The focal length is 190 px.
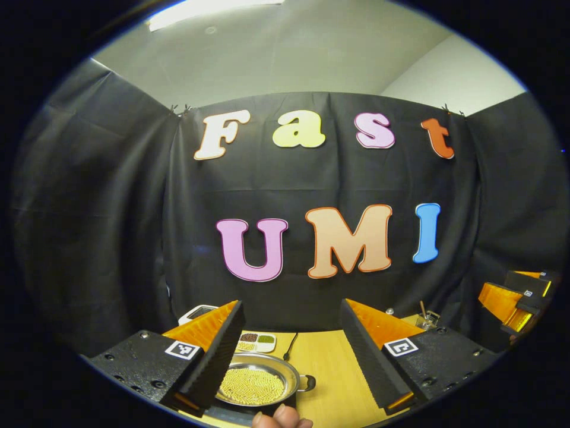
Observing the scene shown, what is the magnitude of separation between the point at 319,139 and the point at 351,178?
24.3 centimetres

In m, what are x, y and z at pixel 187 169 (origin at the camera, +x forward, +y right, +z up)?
(0.835, -0.489, 0.256)

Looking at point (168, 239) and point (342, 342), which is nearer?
point (342, 342)

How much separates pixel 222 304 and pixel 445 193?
125.4 centimetres

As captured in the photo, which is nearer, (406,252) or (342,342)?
(342,342)

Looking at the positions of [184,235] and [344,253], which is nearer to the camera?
[344,253]

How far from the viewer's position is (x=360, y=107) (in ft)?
2.503

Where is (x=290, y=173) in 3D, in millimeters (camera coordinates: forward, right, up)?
(773, 21, 193)

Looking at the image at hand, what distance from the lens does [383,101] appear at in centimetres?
75.5

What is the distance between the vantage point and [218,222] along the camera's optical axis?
0.792 metres

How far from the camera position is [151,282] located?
72.6cm

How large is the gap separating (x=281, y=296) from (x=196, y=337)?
73.4 centimetres

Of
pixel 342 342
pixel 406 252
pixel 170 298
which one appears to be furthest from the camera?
pixel 170 298

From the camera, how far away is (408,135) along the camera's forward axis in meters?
0.726

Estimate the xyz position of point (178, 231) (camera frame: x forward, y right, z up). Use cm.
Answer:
(82.1, -52.3, -9.4)

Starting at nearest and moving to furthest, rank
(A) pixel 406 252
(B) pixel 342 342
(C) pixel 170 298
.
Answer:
(B) pixel 342 342 → (A) pixel 406 252 → (C) pixel 170 298

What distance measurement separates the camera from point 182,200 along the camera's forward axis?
0.831 m

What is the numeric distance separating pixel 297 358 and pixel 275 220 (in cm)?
64.5

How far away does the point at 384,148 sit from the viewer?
2.439 feet

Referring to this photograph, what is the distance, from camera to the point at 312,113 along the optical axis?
2.586 ft

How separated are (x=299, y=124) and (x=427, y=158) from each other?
0.667 meters

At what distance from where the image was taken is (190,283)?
788 millimetres

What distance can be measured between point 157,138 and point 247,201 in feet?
2.290
